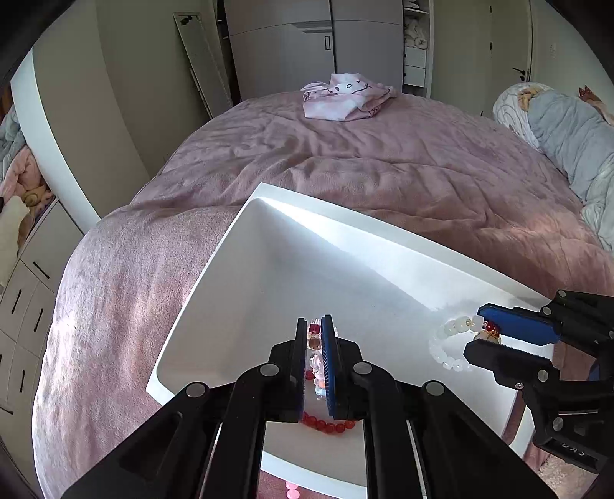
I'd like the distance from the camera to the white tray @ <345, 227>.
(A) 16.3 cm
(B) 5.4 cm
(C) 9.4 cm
(A) 16.3 cm
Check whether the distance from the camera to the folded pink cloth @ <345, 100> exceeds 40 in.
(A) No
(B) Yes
(A) No
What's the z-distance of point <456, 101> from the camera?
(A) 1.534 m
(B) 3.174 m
(A) 1.534 m
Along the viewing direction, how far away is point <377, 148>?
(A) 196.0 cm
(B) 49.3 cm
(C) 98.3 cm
(B) 49.3 cm
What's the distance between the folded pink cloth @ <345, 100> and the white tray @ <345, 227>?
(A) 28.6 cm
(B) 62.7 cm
(B) 62.7 cm
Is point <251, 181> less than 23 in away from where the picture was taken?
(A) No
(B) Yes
(B) Yes
